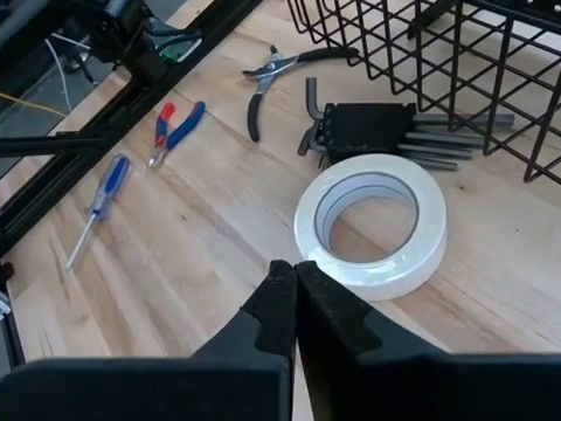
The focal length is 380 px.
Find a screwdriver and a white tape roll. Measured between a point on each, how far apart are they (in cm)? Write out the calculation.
Screwdriver: pixel (113, 177), depth ≈ 50.3 cm
White tape roll: pixel (371, 176), depth ≈ 31.4 cm
Offset across the image ≈ 28.7 cm
Depth offset = 50.3 - 31.4 = 18.9 cm
Distance = √(offset across the image² + depth offset²) = √(28.7² + 18.9²) = 34.4 cm
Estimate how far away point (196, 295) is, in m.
0.370
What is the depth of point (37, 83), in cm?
272.2
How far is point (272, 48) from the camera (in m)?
0.515
